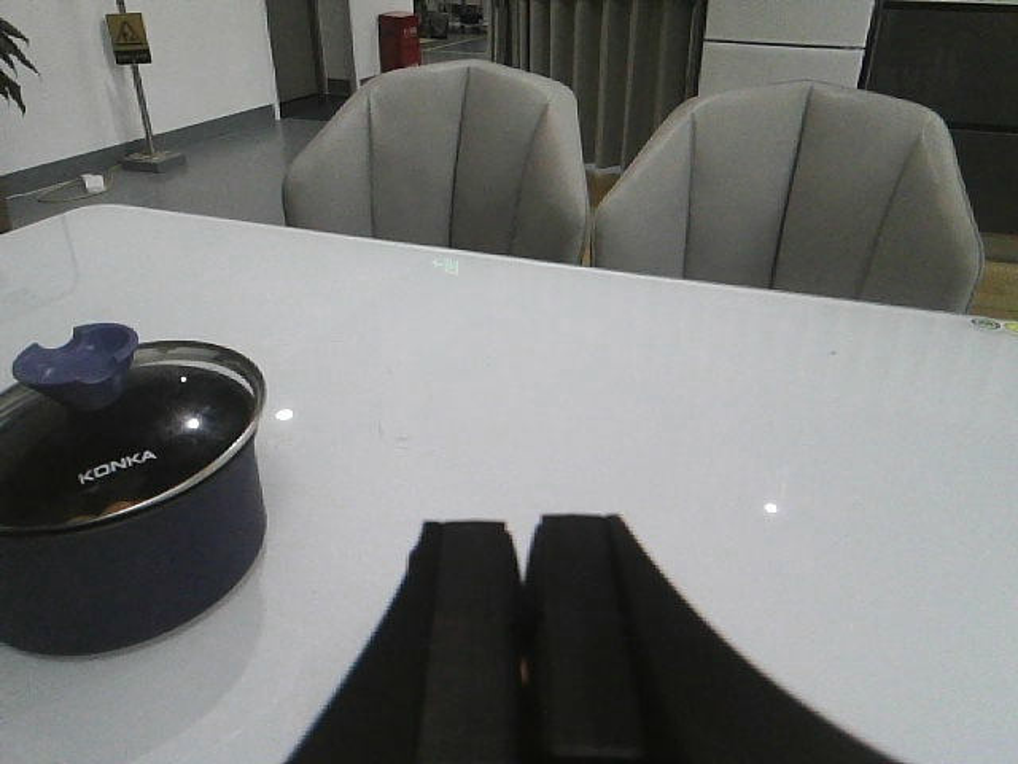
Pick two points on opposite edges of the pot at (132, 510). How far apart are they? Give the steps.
Real span ≈ 16.4 cm
Opposite edges: (132, 330), (132, 643)
Span in the image = 643 − 330 = 313 px
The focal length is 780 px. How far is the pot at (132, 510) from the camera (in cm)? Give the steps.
Depth = focal length × real span ÷ span in the image = 780 × 16.4 ÷ 313 = 40.9 cm
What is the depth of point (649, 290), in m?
0.840
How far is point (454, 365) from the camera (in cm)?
69.3
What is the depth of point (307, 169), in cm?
118.4
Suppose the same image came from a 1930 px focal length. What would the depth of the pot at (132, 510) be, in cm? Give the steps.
Depth = focal length × real span ÷ span in the image = 1930 × 16.4 ÷ 313 = 101.1 cm
